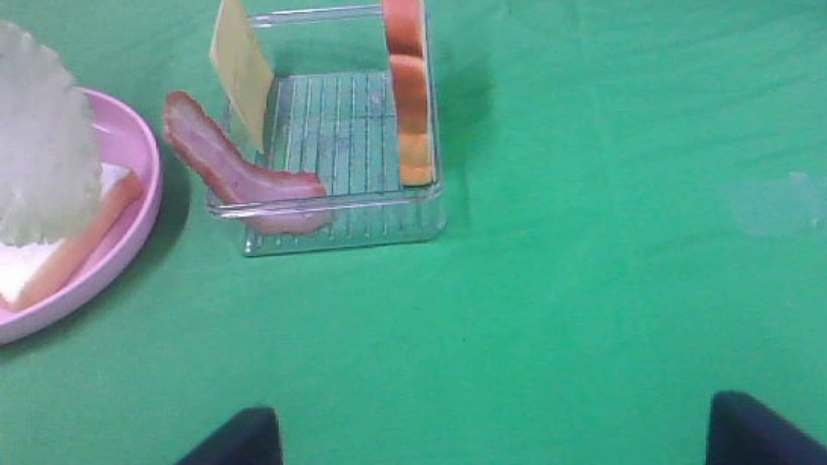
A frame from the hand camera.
- If you tore the picture into two strips with a vertical tear separating the slice near (x=35, y=268) from the bacon strip near (x=193, y=135), which strip would the bacon strip near (x=193, y=135) be on, the left or right strip? Format: JSON
- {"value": "right"}
- In the camera's image, would moving the slice near (x=35, y=268) straight to the left head it toward the bacon strip near (x=193, y=135)? Format: JSON
- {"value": "no"}
